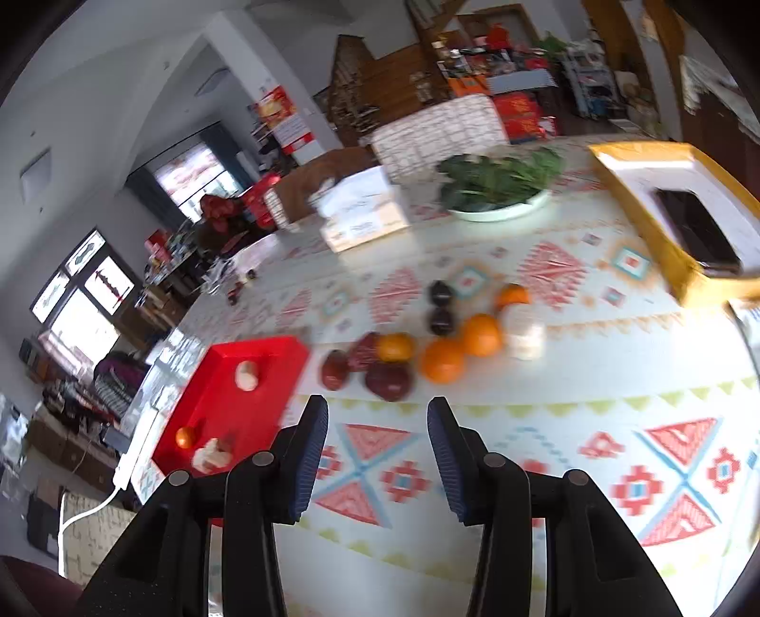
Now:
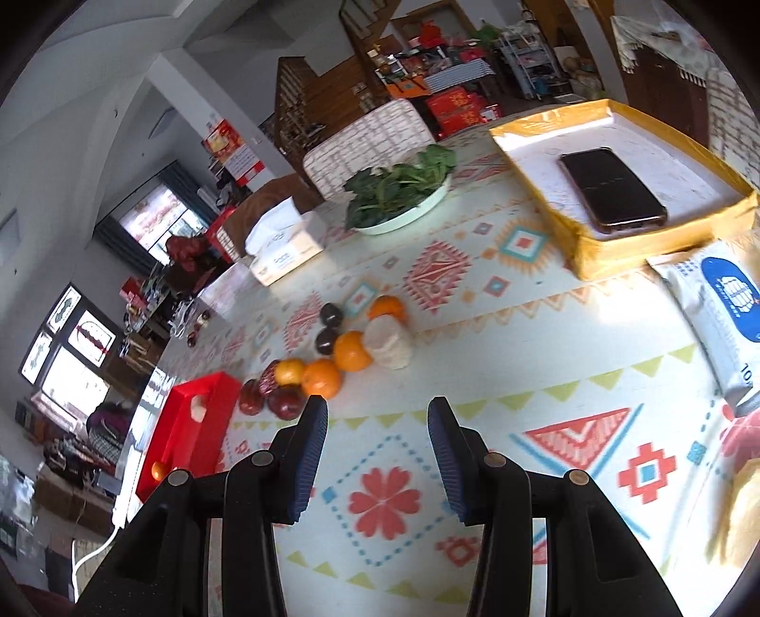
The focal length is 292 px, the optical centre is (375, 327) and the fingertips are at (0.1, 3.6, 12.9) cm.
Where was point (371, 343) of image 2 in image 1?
[512, 330]
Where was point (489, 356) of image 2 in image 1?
[615, 360]
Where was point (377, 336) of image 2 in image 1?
[521, 324]
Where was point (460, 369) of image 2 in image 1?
[591, 368]
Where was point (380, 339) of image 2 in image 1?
[523, 326]
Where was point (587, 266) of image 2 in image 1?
[693, 295]
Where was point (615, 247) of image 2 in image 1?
[715, 285]
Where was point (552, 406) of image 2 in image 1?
[665, 410]
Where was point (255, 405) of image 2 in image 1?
[341, 379]
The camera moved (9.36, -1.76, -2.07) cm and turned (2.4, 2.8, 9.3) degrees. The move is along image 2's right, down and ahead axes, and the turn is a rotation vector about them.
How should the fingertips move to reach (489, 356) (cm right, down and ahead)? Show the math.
Same point in image 1: (615, 360)
Lens distortion: too large to triangulate
Estimated depth ≈ 19.2 cm
Right of the camera ≈ 8.0 cm
Down from the camera ≈ 2.0 cm
Offset = (right, down, depth) - fingertips = (8.0, 2.0, 19.2) - (0.1, 3.6, 12.9) = (7.9, -1.6, 6.3) cm
Would closing now pinch that exact spot? no
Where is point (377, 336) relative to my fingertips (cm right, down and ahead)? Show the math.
Same point in image 1: (521, 324)
Lens distortion: too large to triangulate
Estimated depth ≈ 22.3 cm
Right of the camera = (x - centre x) × depth / focal length = (377 - 375) × 22.3 / 292 = 0.2 cm
Down from the camera = (y - centre y) × depth / focal length = (336 - 327) × 22.3 / 292 = 0.7 cm
Offset = (right, down, depth) - fingertips = (0.2, 0.7, 22.3) - (0.1, 3.6, 12.9) = (0.1, -2.9, 9.4) cm
Would closing now pinch that exact spot? no
